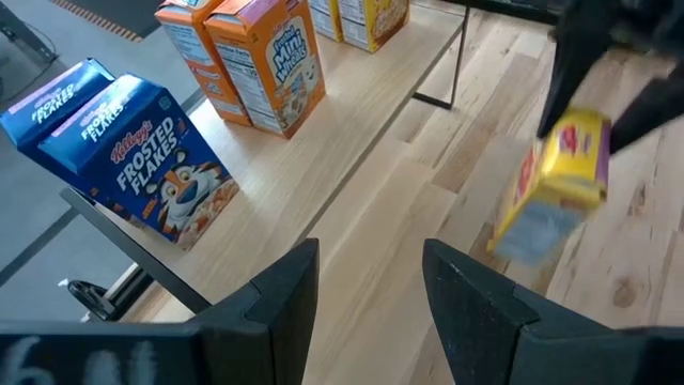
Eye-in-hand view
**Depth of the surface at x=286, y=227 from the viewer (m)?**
0.290 metres

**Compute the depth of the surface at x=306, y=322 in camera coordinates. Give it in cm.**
8.5 centimetres

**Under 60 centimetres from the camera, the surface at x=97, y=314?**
Yes

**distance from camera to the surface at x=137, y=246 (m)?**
0.262 metres

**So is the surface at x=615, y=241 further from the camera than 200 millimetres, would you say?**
Yes

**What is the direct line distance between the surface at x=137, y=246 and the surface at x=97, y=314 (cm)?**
23.0 centimetres

